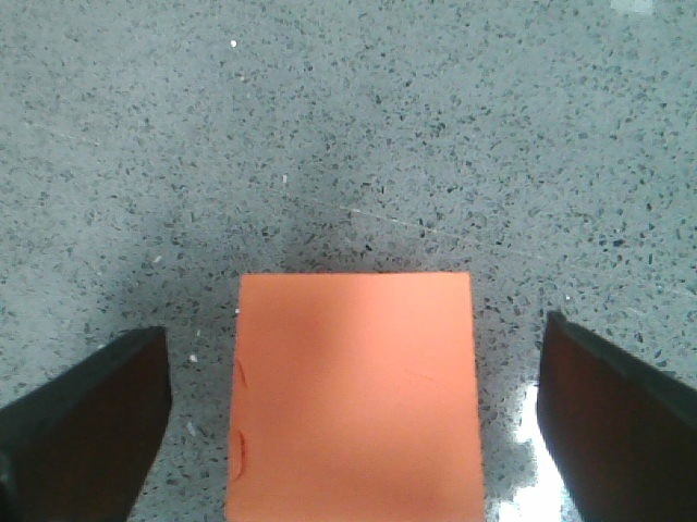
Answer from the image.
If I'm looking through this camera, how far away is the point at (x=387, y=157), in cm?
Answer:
About 21.4cm from the camera.
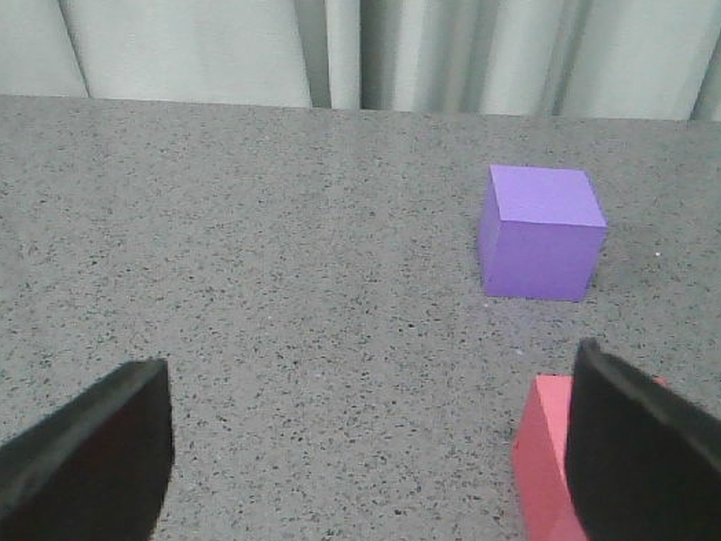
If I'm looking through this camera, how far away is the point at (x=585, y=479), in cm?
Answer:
About 10.3cm from the camera.
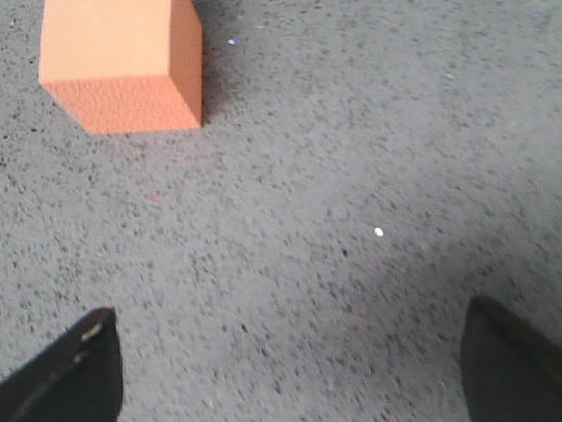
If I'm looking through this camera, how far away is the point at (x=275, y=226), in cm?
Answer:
About 30.5cm from the camera.
